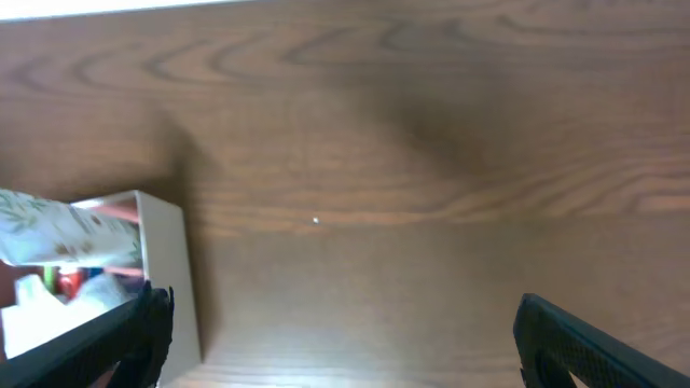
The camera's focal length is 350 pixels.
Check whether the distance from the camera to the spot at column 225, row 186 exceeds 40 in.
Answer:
No.
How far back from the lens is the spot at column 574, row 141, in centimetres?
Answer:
43.2 cm.
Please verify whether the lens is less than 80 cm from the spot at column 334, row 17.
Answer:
Yes.
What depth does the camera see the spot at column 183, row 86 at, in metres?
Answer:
0.482 m.
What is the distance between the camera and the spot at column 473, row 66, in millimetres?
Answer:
465 mm.
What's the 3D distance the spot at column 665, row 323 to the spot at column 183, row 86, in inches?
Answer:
25.5 in.
